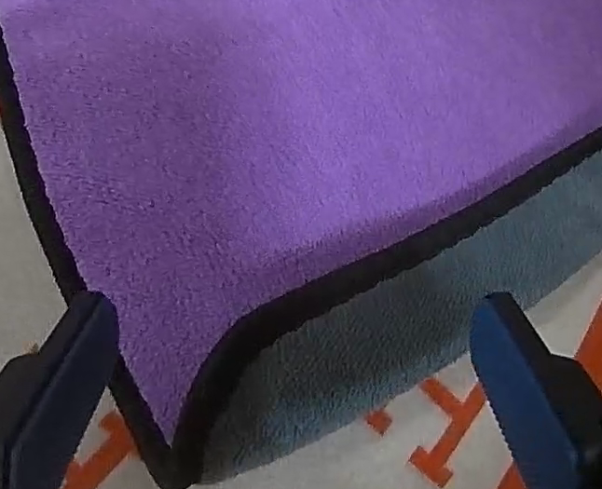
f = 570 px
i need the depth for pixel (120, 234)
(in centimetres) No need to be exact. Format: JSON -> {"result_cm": 16}
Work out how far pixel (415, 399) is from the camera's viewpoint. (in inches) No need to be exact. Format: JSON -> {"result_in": 7}
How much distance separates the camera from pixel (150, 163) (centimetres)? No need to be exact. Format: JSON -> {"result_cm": 16}
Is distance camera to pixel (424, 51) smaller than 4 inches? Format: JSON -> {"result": false}
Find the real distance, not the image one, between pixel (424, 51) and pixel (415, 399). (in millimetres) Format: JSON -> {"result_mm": 120}
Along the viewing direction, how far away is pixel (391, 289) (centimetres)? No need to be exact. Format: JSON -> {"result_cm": 15}
